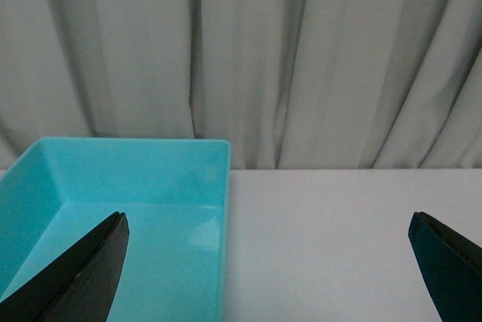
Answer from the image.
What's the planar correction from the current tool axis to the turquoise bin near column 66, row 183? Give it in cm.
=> Move the gripper 22.9 centimeters to the left and 21.4 centimeters down.
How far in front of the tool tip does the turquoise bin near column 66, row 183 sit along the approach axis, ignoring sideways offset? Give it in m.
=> Estimated 0.300 meters.
